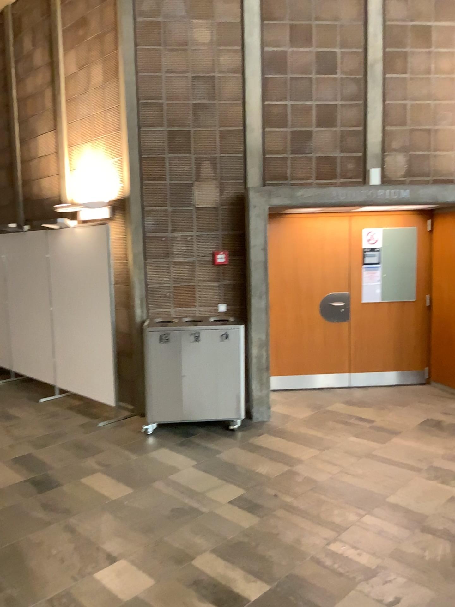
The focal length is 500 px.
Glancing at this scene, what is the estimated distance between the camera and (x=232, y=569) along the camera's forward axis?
262cm

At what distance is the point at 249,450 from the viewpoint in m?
4.14

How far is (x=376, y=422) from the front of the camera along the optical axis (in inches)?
186

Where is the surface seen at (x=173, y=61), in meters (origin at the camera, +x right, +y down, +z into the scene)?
(-0.52, -2.27, 4.86)

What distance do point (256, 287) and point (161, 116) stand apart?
1903 mm

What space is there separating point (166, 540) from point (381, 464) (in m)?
1.79

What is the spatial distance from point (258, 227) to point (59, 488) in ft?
9.05

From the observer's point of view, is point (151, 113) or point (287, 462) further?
point (151, 113)

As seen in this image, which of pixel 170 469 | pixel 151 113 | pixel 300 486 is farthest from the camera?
pixel 151 113

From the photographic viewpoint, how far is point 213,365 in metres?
4.58

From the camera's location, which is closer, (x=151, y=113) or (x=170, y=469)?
(x=170, y=469)

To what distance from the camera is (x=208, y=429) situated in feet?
15.3

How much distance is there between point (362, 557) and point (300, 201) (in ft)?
10.4

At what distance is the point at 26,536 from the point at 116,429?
1731mm

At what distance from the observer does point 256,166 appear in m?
4.86

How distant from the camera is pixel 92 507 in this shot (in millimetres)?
3283

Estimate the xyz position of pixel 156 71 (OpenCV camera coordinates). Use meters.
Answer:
(-0.68, -2.18, 4.86)

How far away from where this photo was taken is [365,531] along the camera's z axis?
9.64 ft

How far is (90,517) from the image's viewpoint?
317 cm

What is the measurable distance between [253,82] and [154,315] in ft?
8.08

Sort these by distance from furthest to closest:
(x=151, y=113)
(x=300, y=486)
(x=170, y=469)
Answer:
(x=151, y=113)
(x=170, y=469)
(x=300, y=486)

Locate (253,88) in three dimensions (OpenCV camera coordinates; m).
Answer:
(0.26, -2.03, 4.89)
